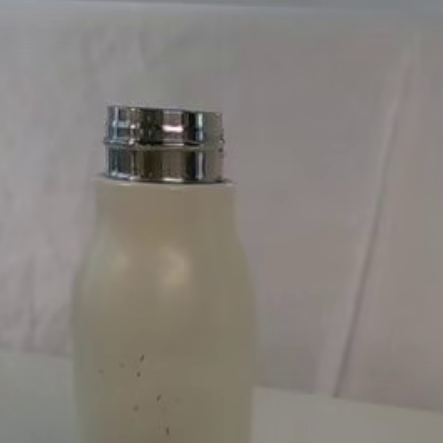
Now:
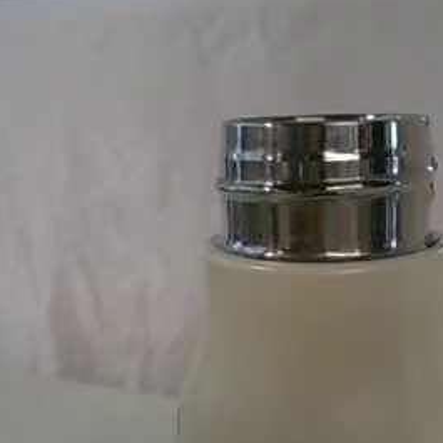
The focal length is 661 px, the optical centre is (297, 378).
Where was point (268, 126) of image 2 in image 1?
[133, 110]
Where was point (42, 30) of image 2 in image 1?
out of view
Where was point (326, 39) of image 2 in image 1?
[194, 60]
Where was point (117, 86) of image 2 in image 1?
[12, 82]
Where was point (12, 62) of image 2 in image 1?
out of view
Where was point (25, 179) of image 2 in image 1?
out of view
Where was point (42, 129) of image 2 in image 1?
out of view
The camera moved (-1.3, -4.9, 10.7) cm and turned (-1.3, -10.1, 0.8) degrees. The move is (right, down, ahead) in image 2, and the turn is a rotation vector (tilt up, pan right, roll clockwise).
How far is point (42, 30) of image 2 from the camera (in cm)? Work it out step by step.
Same point in image 1: out of view, so can't triangulate
Depth by eye ≈ 53.6 cm
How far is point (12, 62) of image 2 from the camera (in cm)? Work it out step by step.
Same point in image 1: out of view, so can't triangulate
Depth by eye ≈ 55.8 cm
